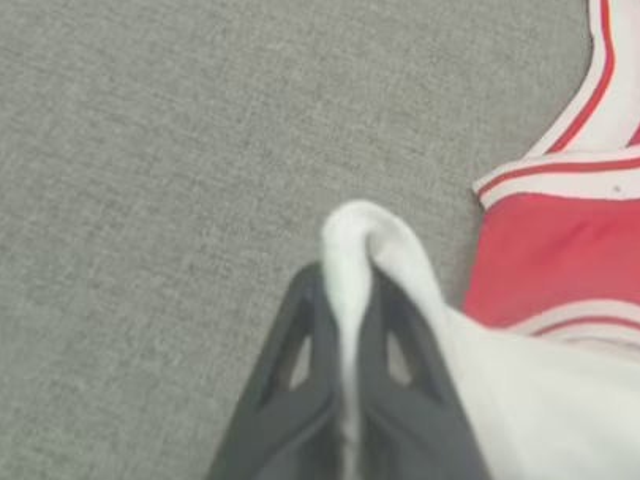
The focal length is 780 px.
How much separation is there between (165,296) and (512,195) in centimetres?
10.6

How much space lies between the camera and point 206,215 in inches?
8.34

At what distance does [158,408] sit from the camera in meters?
0.18

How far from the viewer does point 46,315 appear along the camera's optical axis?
19.1cm

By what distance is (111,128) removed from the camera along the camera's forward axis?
0.22 m

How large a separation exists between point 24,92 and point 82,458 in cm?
10.6

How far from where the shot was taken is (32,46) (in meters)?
0.23

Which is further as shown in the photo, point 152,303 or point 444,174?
point 444,174

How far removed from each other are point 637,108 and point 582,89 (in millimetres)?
21

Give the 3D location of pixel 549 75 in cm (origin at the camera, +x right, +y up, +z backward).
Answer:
(8.2, 6.0, -27.2)

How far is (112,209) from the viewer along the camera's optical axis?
20.8 cm

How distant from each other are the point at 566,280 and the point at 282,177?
87mm

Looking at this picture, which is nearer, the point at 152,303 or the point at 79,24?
the point at 152,303

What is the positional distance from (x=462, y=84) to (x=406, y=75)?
0.02 meters

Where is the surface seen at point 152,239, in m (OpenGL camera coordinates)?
(-0.043, 0.001, -0.205)

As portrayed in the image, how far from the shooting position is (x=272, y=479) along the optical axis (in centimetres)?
7.1

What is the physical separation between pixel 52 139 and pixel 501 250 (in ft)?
0.42

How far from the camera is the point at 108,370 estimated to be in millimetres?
186

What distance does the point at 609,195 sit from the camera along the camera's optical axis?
23.8 centimetres

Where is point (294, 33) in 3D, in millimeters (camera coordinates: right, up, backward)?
(-8, 69, -257)
